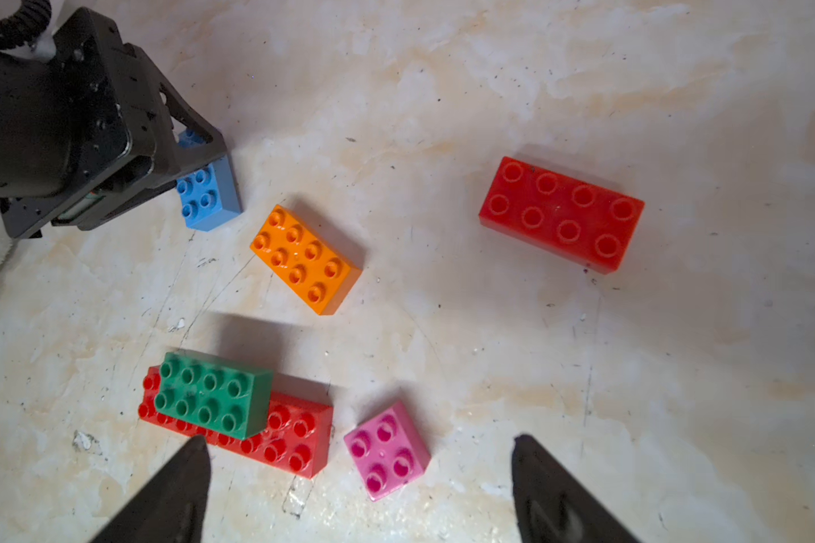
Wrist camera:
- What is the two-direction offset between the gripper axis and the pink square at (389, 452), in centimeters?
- right by 1.8 cm, down by 8.7 cm
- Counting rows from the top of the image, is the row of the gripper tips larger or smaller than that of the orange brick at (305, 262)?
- larger
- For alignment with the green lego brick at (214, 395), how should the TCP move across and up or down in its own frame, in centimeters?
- left by 7.9 cm, down by 7.9 cm
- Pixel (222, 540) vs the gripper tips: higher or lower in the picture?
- lower
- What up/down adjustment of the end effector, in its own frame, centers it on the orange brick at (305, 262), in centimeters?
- down by 2.3 cm
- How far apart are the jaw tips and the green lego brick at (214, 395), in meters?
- about 0.146 m
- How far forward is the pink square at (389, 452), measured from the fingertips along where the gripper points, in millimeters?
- about 67 mm
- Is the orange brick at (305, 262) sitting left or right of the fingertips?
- left
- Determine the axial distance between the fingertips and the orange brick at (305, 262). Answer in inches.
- about 5.4 in
